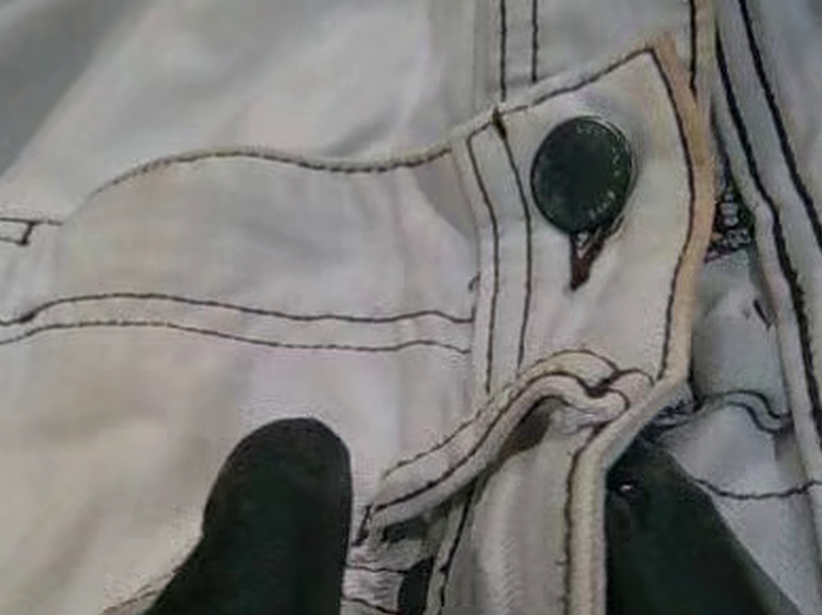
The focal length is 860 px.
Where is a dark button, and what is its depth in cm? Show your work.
Position in the image: (582, 172)
Edges: (556, 227), (608, 123)
Size in pixels = sqrt((608 - 556)**2 + (227 - 123)**2) = 116 px
Actual size ~ 1.4 cm
Distance from the camera = focal length * actual size / size in pixels = 860 * 1.4 / 116 = 10.4 cm
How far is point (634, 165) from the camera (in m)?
0.102
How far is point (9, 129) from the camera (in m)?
0.204
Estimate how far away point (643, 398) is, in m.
0.084
